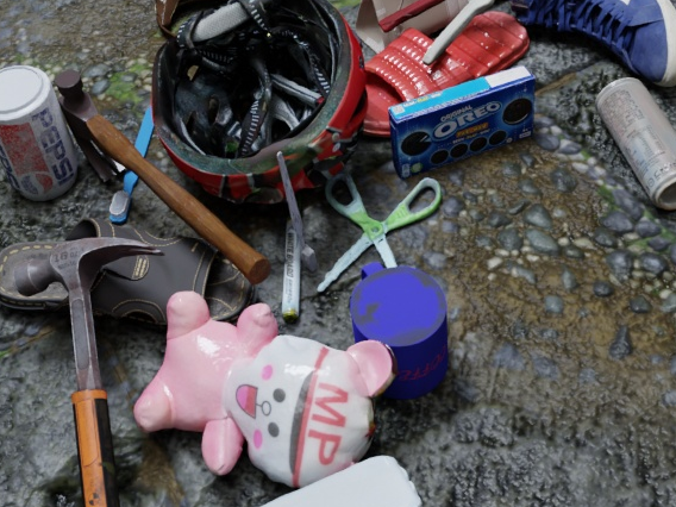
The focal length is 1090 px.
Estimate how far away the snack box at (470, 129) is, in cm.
109.7
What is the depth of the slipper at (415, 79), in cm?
118.0
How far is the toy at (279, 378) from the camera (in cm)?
90.4
